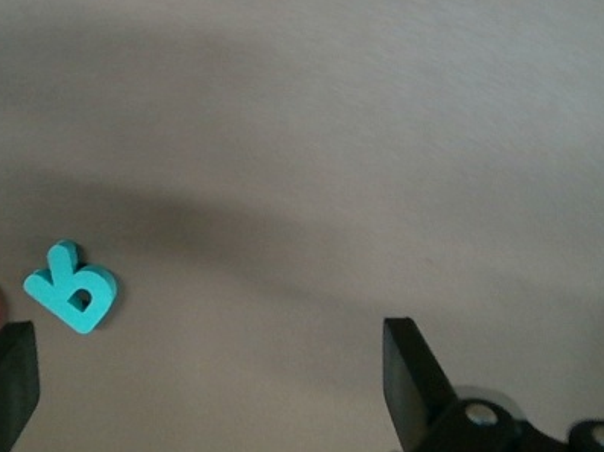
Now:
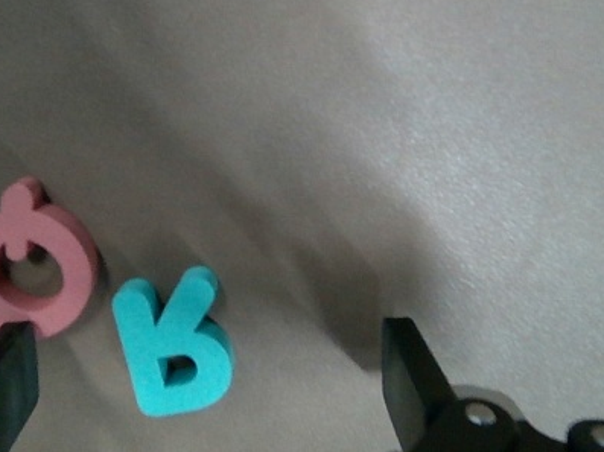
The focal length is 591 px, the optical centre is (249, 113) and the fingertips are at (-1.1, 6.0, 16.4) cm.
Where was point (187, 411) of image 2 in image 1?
[102, 316]
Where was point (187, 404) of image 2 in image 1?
[99, 312]
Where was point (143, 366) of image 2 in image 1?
[63, 309]
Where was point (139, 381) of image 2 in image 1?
[67, 318]
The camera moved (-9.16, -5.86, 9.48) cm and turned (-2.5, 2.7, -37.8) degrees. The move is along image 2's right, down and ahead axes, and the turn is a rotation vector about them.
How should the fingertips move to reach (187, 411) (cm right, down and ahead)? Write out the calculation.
Same point in image 1: (102, 316)
Lens distortion: small
With the camera's turn undone = (102, 316) rotated by (2.5, -2.7, 37.8) degrees = (-11, 151)
Shift in y = 151 - 411 = -260 px
Pixels from centre = 151 - 113 = 38 px
Depth = (focal length * move down - pixels from centre * move ahead) / shift = (591 * (-5.86) - 38 * 9.48) / (-260) = (-3463.26 - 360.24) / (-260) = -3823.5 / (-260) = 14.7 cm
Right of the camera = (x - centre x) * depth / focal length = (187 - 249) * 14.7 / 591 = -1.5 cm
Down from the camera = (y - centre y) * depth / focal length = (411 - 113) * 14.7 / 591 = 7.4 cm
From the fingertips = (right, down, depth) - fingertips = (-1.5, 7.4, 14.7) - (-1.1, 6.0, 16.4) = (-0.4, 1.4, -1.7) cm
Between the fingers? maybe
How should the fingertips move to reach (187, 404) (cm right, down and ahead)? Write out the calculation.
Same point in image 1: (99, 312)
Lens distortion: small
With the camera's turn undone = (99, 312) rotated by (2.5, -2.7, 37.8) degrees = (-11, 146)
Shift in y = 146 - 404 = -258 px
Pixels from centre = 146 - 113 = 33 px
Depth = (focal length * move down - pixels from centre * move ahead) / shift = (591 * (-5.86) - 33 * 9.48) / (-258) = (-3463.26 - 312.84) / (-258) = -3776.1 / (-258) = 14.6 cm
Right of the camera = (x - centre x) * depth / focal length = (187 - 249) * 14.6 / 591 = -1.5 cm
Down from the camera = (y - centre y) * depth / focal length = (404 - 113) * 14.6 / 591 = 7.2 cm
From the fingertips = (right, down, depth) - fingertips = (-1.5, 7.2, 14.6) - (-1.1, 6.0, 16.4) = (-0.4, 1.2, -1.8) cm
Between the fingers? maybe
